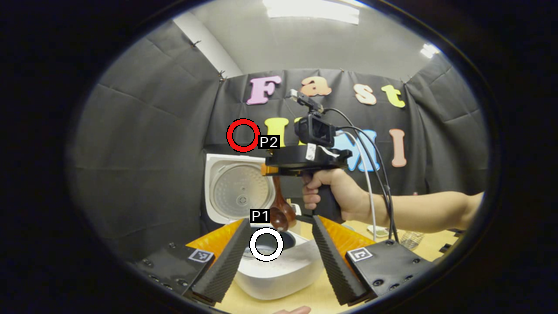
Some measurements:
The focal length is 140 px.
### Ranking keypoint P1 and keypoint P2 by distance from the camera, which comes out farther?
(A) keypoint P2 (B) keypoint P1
A

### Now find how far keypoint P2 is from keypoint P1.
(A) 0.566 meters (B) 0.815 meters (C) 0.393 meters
B

